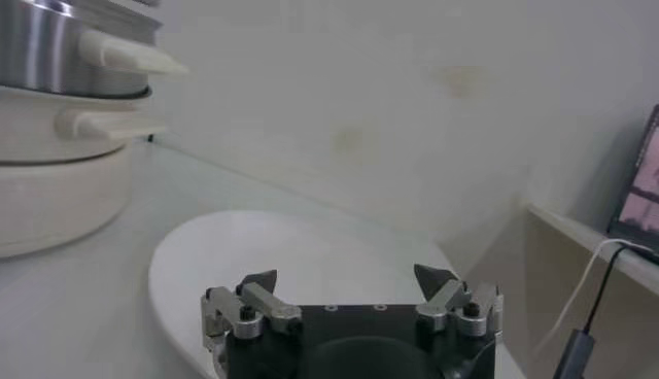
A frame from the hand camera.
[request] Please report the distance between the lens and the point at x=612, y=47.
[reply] About 622 mm.
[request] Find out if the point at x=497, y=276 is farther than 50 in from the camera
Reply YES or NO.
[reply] NO
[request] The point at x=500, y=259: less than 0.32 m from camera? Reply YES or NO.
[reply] NO
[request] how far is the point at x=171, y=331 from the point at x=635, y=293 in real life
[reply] Around 888 mm.
